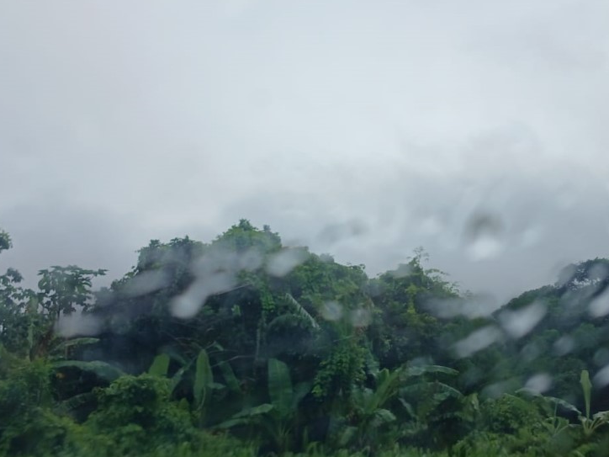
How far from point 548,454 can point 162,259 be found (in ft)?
30.9

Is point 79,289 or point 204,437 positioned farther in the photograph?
point 79,289

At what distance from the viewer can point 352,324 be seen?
657 inches

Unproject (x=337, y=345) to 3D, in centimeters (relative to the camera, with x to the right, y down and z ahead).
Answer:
(64, 227, 1614)

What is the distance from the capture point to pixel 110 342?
59.1 ft

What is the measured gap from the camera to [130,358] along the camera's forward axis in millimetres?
18072

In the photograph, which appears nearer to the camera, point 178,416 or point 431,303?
point 178,416

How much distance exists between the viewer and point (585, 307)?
24350 mm

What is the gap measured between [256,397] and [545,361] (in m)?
9.75

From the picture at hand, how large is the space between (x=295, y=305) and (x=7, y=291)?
6.00m

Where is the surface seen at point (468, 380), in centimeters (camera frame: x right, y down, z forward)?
(405, 377, 2059)

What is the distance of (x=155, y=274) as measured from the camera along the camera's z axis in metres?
18.1

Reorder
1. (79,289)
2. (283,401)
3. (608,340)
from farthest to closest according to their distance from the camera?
(608,340)
(79,289)
(283,401)

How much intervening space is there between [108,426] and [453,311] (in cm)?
1326

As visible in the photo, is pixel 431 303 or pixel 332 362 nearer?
pixel 332 362

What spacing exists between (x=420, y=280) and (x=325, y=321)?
8.70 m

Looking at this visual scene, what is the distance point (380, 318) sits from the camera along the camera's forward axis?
20.6m

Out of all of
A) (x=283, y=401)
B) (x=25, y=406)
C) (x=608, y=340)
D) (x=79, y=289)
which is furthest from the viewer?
(x=608, y=340)

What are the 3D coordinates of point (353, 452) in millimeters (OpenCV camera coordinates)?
(891, 4050, 15078)

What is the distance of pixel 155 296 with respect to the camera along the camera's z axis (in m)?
17.8

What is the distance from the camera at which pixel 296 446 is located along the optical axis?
51.1 feet

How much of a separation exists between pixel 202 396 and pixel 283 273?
11.9ft

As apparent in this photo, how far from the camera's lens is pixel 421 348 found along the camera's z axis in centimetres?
2179
